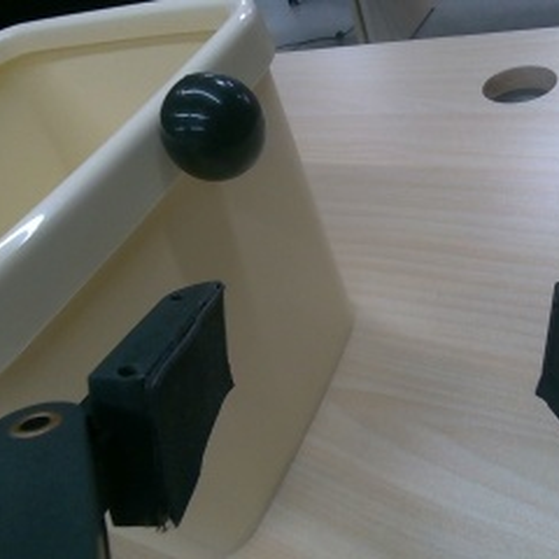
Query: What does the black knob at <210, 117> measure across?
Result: Probably around 0.9 in.
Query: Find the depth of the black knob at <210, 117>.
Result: The camera is 4.6 in from the black knob at <210, 117>.
